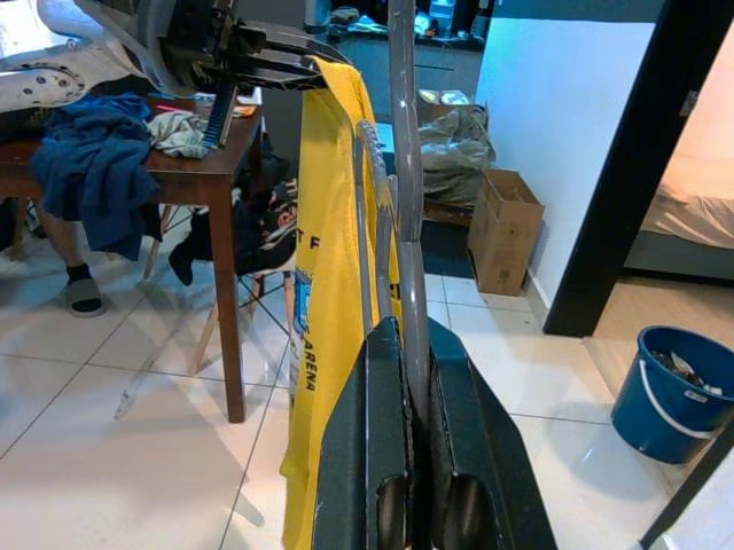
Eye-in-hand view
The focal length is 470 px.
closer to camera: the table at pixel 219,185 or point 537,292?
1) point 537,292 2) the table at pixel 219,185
2
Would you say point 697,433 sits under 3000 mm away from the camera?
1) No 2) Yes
2
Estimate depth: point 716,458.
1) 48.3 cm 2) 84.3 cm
2
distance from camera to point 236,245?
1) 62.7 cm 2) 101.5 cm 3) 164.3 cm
2
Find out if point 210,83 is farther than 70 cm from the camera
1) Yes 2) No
2
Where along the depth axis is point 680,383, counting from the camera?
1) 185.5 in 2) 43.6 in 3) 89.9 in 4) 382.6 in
2
